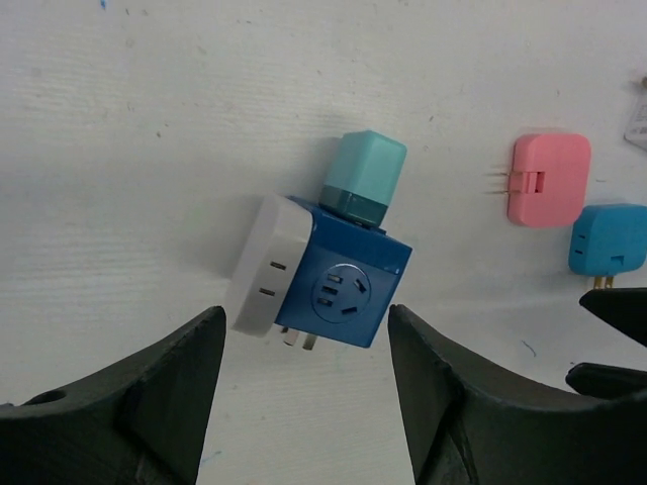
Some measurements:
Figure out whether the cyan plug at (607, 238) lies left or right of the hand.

Looks like right.

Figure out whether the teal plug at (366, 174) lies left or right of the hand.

Looks like right.

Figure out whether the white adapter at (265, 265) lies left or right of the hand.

Looks like left.

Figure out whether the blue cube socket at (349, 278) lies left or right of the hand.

Looks like right.

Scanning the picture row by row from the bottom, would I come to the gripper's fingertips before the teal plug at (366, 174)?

Yes.

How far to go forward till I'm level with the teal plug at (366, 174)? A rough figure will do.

Around 3 inches forward.

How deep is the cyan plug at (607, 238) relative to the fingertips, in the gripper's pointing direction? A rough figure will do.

5 inches.

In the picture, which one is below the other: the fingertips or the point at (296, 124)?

The fingertips appear below the point at (296, 124) in the picture.

